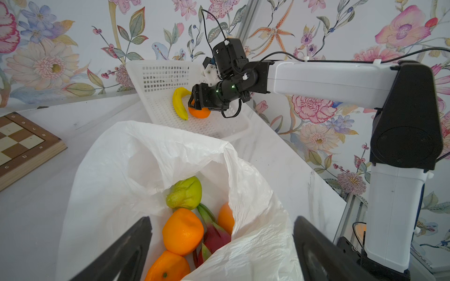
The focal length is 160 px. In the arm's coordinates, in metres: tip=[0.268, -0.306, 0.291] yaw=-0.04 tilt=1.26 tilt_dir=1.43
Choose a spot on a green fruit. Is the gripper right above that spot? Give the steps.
Green fruit: at (185, 195)
Where the gripper would land: (174, 275)
Gap right in the image ≈ -0.005 m, after correcting for the viewing angle (in raw pixels, the point is right of the landing spot)
Gap up in the image ≈ 0.116 m
Image right, in the arm's axes = (cos(yaw), sin(yaw)) = (cos(-0.04), sin(-0.04)) = (0.999, -0.040)
Image up, in the arm's axes = (-sin(yaw), cos(yaw)) = (0.040, 0.999)
Move = gap right × image right + gap up × image up = -0.005 × (0.999, -0.040) + 0.116 × (0.040, 0.999) = (0.000, 0.116) m
New position = tip + move = (0.268, -0.306) + (0.000, 0.116) = (0.268, -0.190) m
Distance to move = √(0.000² + 0.116²) = 0.116 m
Lined up (within 0.02 m)? 0.116 ≥ 0.02, so no
